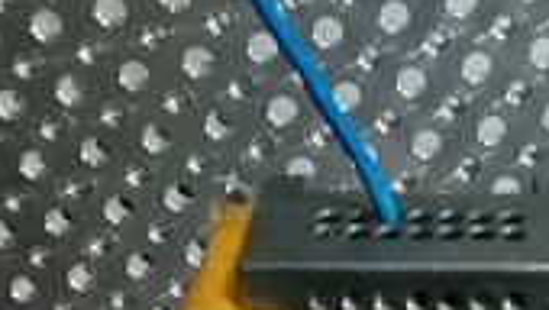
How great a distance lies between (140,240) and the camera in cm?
32.4

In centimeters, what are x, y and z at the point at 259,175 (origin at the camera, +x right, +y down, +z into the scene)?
(-0.5, 0.7, 31.3)

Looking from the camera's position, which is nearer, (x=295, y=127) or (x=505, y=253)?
(x=505, y=253)

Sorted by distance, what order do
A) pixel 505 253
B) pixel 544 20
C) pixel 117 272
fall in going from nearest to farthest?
pixel 505 253, pixel 544 20, pixel 117 272

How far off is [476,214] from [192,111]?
19.9 centimetres

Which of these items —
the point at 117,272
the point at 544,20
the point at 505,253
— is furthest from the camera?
the point at 117,272

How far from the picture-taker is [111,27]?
303mm

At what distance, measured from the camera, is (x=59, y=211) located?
0.32 metres

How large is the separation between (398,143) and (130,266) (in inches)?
3.80

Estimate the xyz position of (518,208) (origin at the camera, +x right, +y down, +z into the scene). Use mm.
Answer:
(30, 7, 118)

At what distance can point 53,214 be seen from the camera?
1.062 ft

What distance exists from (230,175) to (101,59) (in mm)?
52

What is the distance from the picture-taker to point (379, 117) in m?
0.32

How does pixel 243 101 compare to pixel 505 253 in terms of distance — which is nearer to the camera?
pixel 505 253

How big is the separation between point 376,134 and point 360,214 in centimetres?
19.9

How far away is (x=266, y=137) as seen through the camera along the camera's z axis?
31.3 cm

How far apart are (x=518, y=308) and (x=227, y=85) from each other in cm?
20.6

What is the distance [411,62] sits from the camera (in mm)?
310

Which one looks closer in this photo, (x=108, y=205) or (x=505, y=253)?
(x=505, y=253)

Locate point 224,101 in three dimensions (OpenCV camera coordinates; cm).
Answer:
(-1.5, -1.6, 30.9)

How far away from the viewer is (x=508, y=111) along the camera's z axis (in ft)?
1.01

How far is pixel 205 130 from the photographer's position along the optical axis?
12.22 inches
